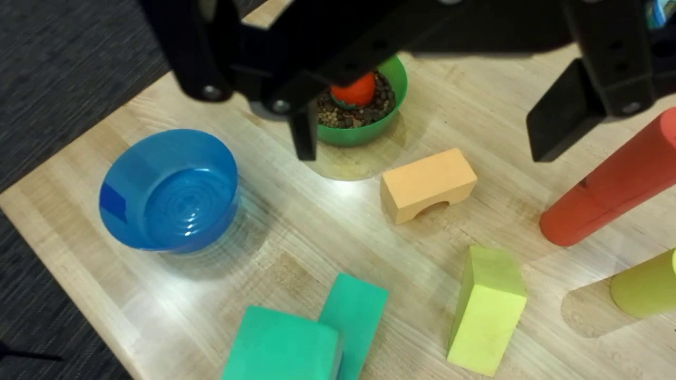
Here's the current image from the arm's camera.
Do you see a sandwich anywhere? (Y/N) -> N
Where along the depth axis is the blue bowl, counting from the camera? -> about 40.9 centimeters
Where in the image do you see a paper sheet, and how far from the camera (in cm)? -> This photo doesn't show any paper sheet.
